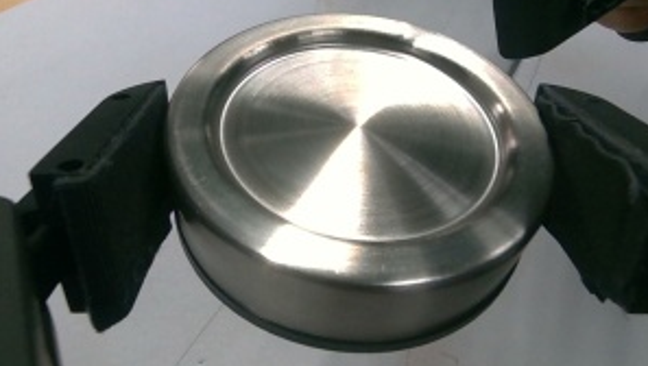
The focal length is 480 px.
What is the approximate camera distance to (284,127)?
98mm

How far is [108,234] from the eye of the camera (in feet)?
0.247

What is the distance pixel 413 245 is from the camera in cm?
8.0

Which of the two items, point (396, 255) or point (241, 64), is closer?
point (396, 255)

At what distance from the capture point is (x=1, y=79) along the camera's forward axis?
323mm

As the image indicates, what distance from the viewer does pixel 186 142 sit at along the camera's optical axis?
9.0 cm

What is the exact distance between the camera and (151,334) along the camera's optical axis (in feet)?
0.723

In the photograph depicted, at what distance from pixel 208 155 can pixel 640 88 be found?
428 mm

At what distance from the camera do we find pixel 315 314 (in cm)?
8.0

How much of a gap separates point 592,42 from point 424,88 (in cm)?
41.7

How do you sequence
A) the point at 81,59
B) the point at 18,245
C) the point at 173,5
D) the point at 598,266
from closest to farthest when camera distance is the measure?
the point at 18,245, the point at 598,266, the point at 81,59, the point at 173,5

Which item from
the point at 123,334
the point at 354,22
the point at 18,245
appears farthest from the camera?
the point at 123,334

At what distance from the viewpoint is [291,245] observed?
7.8 centimetres

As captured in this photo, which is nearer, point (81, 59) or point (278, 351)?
point (278, 351)

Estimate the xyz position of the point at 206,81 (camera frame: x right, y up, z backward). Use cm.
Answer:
(-2.5, 2.2, -10.0)

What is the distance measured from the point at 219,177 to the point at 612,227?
70 millimetres

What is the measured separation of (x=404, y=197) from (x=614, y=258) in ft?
0.123

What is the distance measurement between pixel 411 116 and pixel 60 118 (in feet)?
0.918

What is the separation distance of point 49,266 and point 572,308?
25.4 cm

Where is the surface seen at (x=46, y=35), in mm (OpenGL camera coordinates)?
(-216, 115, -359)

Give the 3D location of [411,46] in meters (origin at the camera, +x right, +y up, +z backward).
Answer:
(0.022, 0.034, -0.117)

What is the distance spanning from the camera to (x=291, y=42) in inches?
4.54
